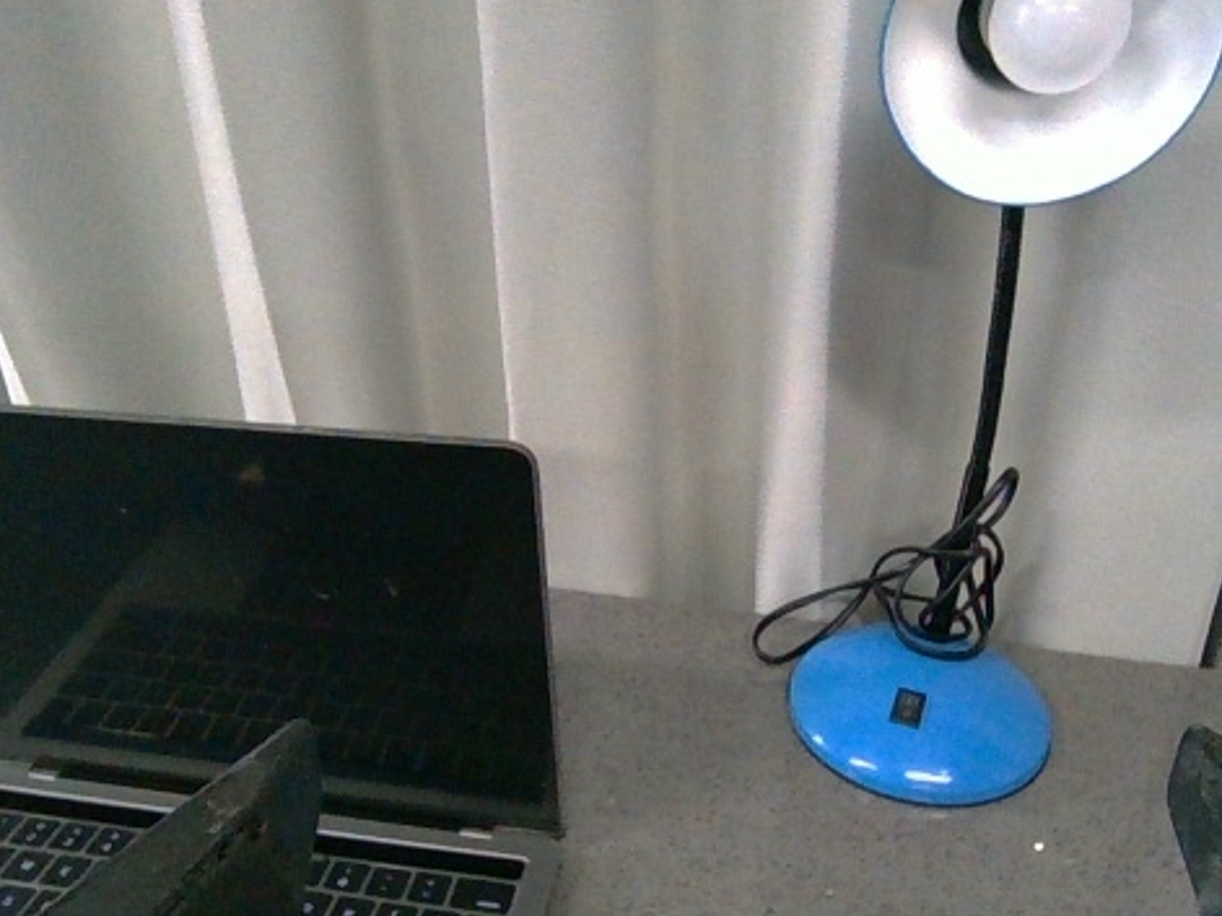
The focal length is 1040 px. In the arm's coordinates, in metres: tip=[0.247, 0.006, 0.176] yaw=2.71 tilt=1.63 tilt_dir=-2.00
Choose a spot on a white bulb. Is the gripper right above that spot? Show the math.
White bulb: pixel (1059, 11)
Where the gripper would land: below the picture
Offset right in the picture ≈ 0.138 m
Offset up in the picture ≈ 0.318 m
Picture right, in the arm's axes = (cos(yaw), sin(yaw)) = (cos(2.71), sin(2.71)) = (-0.908, 0.418)
Picture up, in the arm's axes = (-sin(yaw), cos(yaw)) = (-0.418, -0.908)
Move = offset right × picture right + offset up × picture up = 0.138 × (-0.908, 0.418) + 0.318 × (-0.418, -0.908) = (-0.258, -0.231) m
New position = tip + move = (0.247, 0.006) + (-0.258, -0.231) = (-0.011, -0.225) m
Distance to move = √((-0.258)² + (-0.231)²) = 0.346 m
Lined up (within 0.02 m)? 0.346 ≥ 0.02, so no
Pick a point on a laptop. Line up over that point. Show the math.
Laptop: pixel (325, 585)
Where the gripper would land: below the picture
Offset right in the picture ≈ -0.136 m
Offset up in the picture ≈ 0.273 m
Picture right, in the arm's axes = (cos(yaw), sin(yaw)) = (cos(2.71), sin(2.71)) = (-0.908, 0.418)
Picture up, in the arm's axes = (-sin(yaw), cos(yaw)) = (-0.418, -0.908)
Move = offset right × picture right + offset up × picture up = -0.136 × (-0.908, 0.418) + 0.273 × (-0.418, -0.908) = (0.009, -0.305) m
New position = tip + move = (0.247, 0.006) + (0.009, -0.305) = (0.256, -0.299) m
Distance to move = √(0.009² + (-0.305)²) = 0.305 m
Lined up before the move (within 0.02 m)? 0.305 ≥ 0.02, so no
